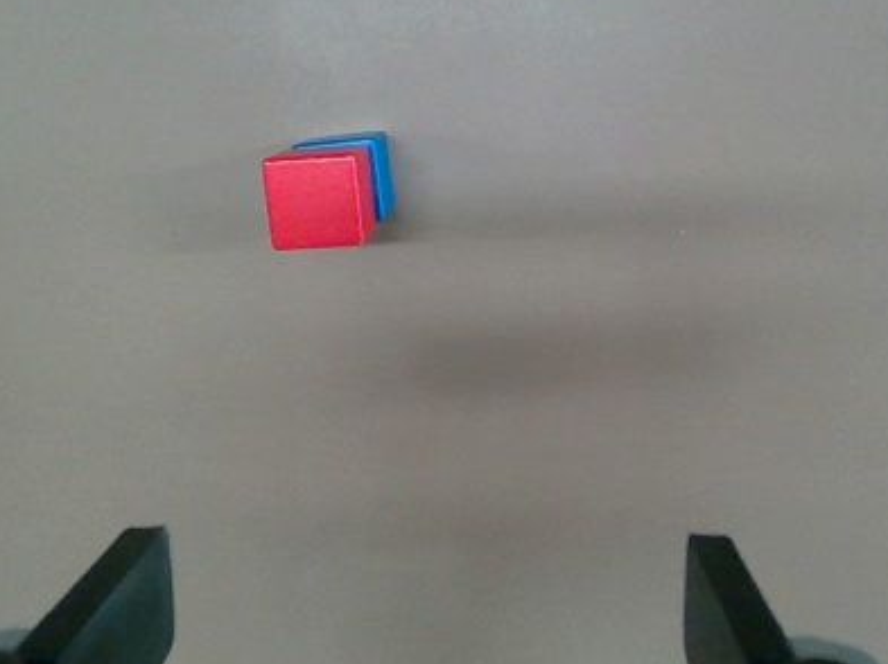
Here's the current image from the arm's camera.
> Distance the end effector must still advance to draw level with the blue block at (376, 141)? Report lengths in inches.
14.3 in
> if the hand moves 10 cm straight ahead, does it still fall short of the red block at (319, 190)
yep
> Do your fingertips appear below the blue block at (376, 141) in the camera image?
yep
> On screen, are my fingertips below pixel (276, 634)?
nope
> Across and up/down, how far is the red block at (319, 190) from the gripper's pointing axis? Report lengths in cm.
left by 7.6 cm / up by 4.8 cm
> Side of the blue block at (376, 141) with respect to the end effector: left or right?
left
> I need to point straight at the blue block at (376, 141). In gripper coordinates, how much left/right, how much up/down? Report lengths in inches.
left by 2.2 in / up by 2.9 in
